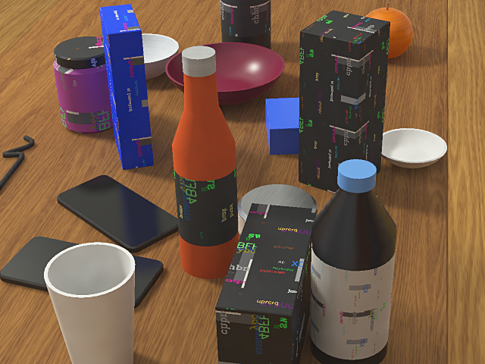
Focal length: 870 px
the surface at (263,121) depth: 45.5 inches
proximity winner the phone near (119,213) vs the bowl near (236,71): the phone
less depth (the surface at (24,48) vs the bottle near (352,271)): the bottle near (352,271)
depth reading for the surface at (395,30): 50.0 inches
